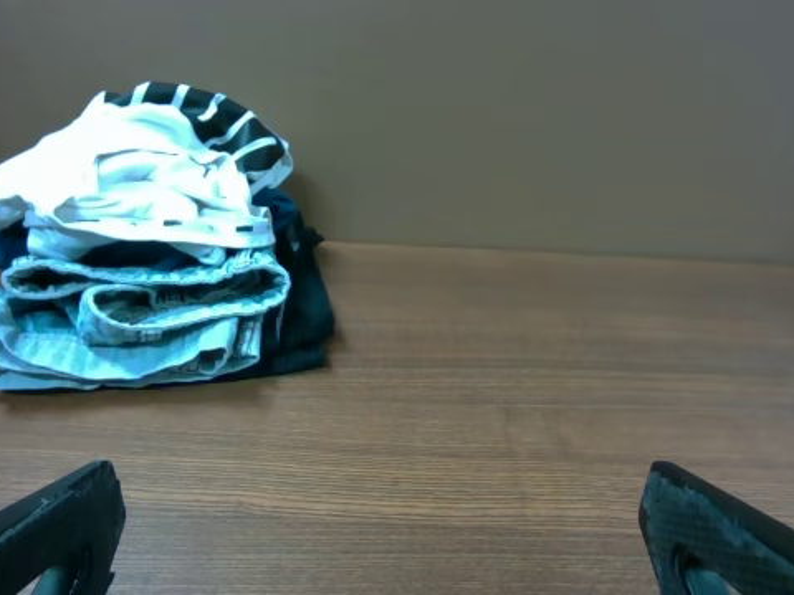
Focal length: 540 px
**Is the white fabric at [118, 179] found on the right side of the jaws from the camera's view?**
Nope

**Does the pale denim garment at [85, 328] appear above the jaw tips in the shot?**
Yep

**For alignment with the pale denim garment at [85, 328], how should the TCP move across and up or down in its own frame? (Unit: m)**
0.198 m left / 0.099 m down

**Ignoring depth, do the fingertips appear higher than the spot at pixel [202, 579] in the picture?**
Yep

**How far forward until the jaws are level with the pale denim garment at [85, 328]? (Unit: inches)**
9.3 in

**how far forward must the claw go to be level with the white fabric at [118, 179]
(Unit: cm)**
31.4 cm

